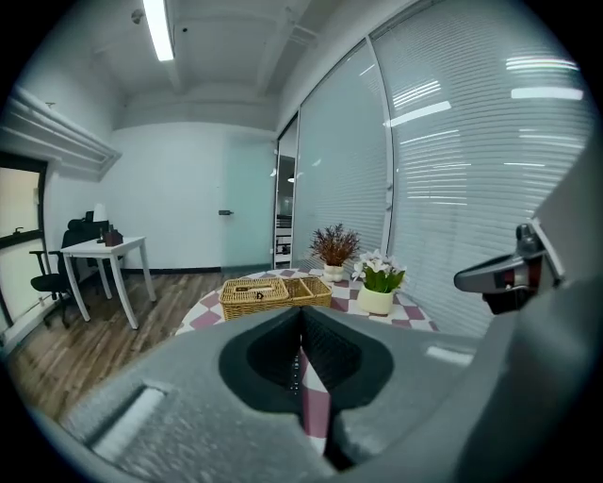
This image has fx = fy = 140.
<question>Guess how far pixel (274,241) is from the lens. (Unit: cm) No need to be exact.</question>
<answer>Its depth is about 249 cm.</answer>
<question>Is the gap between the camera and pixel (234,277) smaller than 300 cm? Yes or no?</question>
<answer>Yes</answer>
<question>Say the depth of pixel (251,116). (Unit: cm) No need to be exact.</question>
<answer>Depth: 195 cm.</answer>
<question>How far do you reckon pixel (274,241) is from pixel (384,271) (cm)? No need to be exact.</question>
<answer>The distance is about 222 cm.</answer>
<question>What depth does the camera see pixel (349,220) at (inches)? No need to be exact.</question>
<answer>About 33 in from the camera.</answer>
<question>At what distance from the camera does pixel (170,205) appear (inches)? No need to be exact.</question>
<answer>I'd estimate 67 in.</answer>
